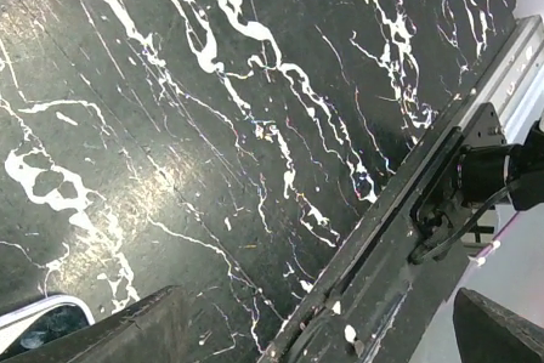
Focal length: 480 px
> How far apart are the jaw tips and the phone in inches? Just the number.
6.6
